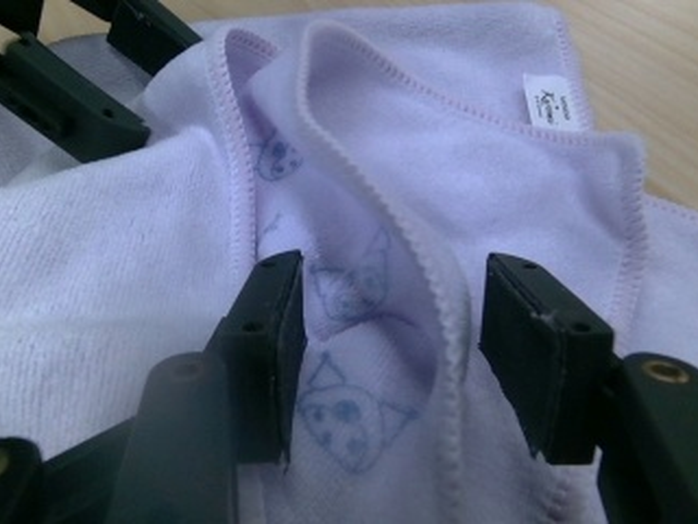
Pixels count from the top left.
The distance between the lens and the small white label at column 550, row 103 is 17.3 centimeters.
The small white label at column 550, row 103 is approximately 1.7 centimeters in width.
